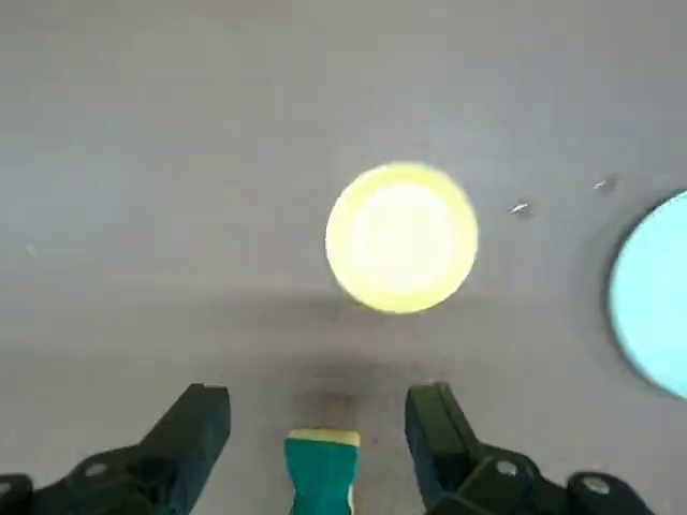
Operator: How far is the spot at (334, 328) to the spot at (170, 32) in inches? A rough figure will do.
Robot: 13
Operator: What distance is the spot at (624, 175) from the camera at in inches? A rough figure will do.
Robot: 14
Operator: Range to the spot at (384, 71) in inches? A rough figure will do.
Robot: 15
Operator: Straight-line distance, the spot at (219, 262) to the spot at (384, 71) in inches? A rough figure will do.
Robot: 9
